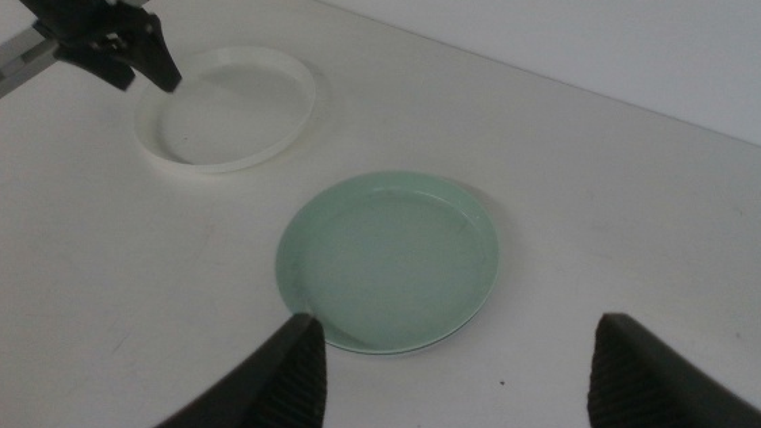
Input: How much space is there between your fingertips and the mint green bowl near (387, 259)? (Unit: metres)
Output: 0.402m.
